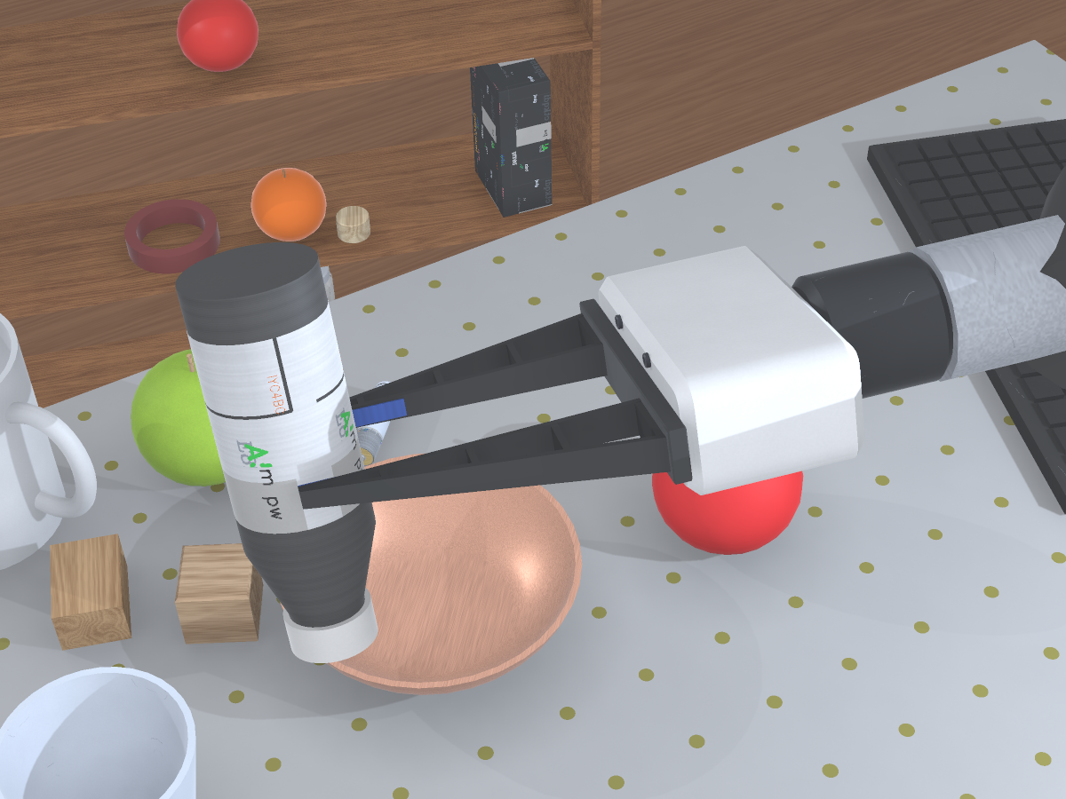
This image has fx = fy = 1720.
The z-distance from the camera to the mug at [33, 462] is 33 inches.
From where the picture was taken, the block at [218, 595] is about 31 inches away.
Comparing how far the surface at [775, 112] and the bowl at [465, 587] are from the camera, the nearer is the bowl at [465, 587].
The Euclidean distance from the block at [218, 595] to the surface at [286, 661] measures 2 inches.
Comparing the surface at [286, 661] with the surface at [948, 331], the nearer to the camera is the surface at [948, 331].
Weighing the surface at [563, 372] against the surface at [853, 720] for camera distance, the nearer is the surface at [563, 372].
The surface at [633, 27] is at a depth of 105 inches.
